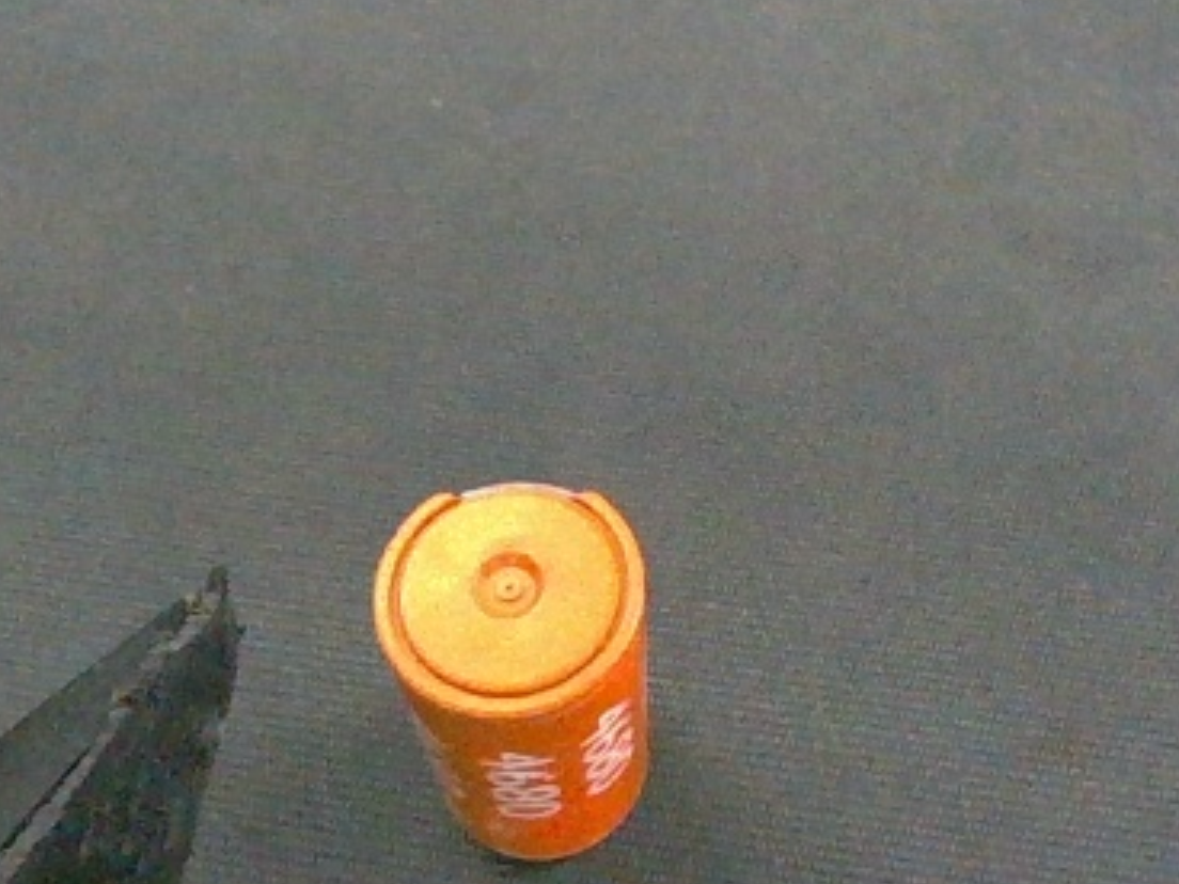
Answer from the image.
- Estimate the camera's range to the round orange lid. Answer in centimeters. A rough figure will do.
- The round orange lid is at a depth of 22 cm.
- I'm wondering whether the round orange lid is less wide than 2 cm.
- No.
